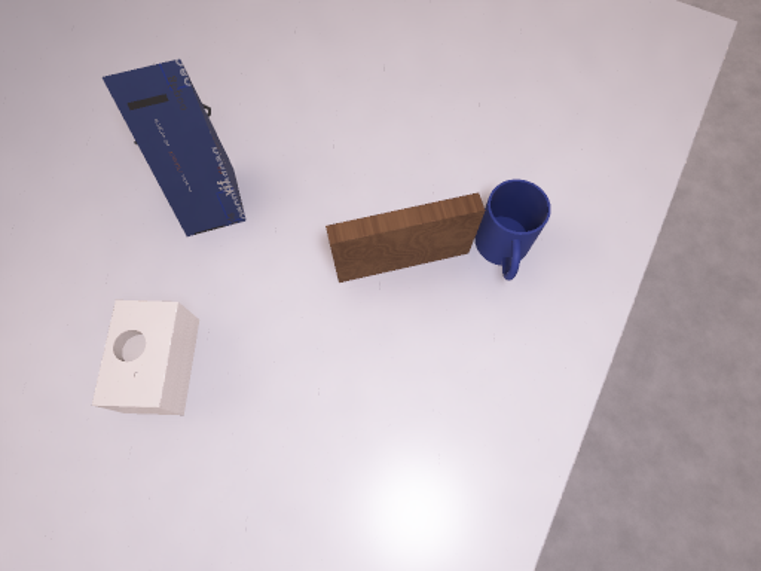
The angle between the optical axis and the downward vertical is 20°.
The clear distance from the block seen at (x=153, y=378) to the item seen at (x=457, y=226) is 0.177m.
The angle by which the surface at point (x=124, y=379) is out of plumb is 90°.
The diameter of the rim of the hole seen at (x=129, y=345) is 0.035m.
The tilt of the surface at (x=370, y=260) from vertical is 0°.
